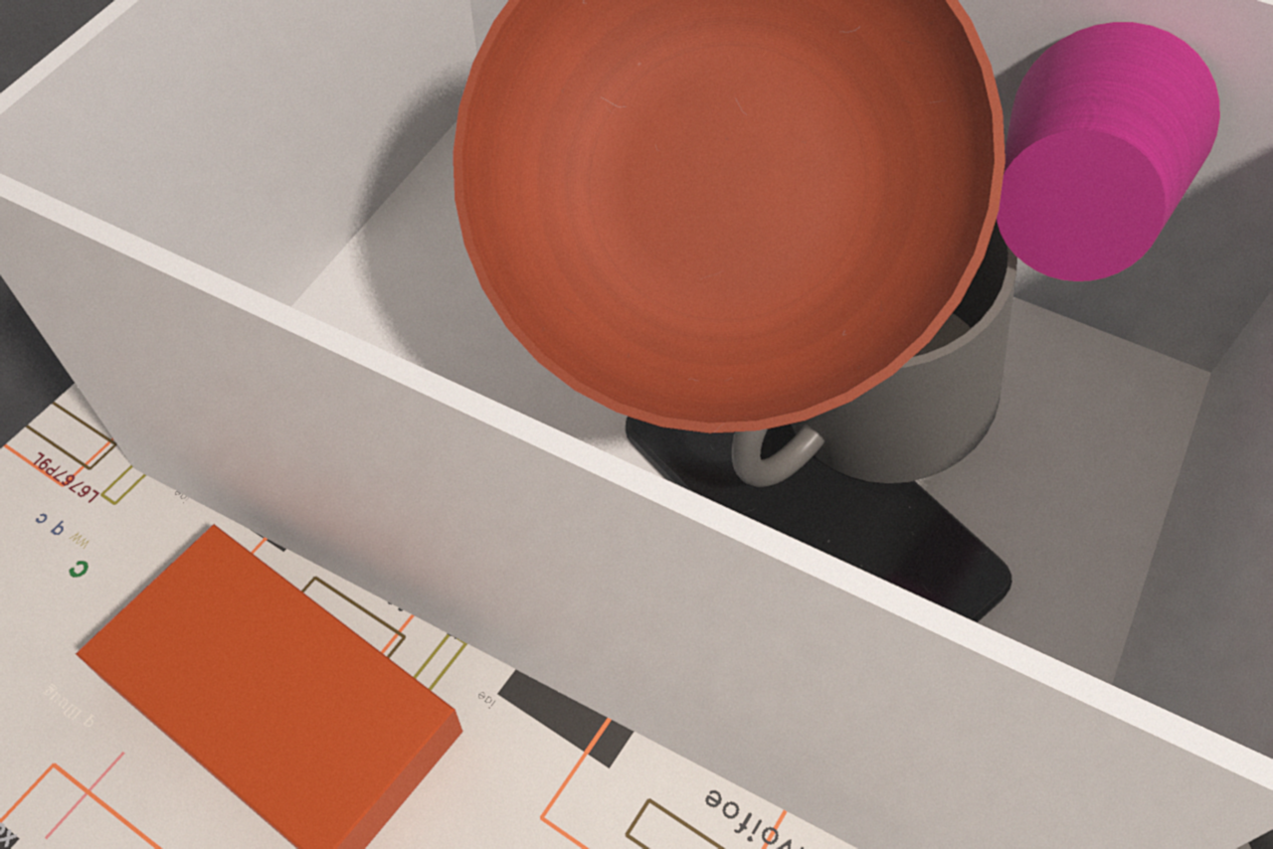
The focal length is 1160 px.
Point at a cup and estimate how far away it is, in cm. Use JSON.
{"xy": [1104, 148], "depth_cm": 33.9}
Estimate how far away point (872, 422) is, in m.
0.404
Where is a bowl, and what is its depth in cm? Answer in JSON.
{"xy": [727, 195], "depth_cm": 38.8}
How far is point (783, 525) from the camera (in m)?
0.444
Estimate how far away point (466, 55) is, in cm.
55.8
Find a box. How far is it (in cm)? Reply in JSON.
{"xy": [273, 695], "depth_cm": 39.1}
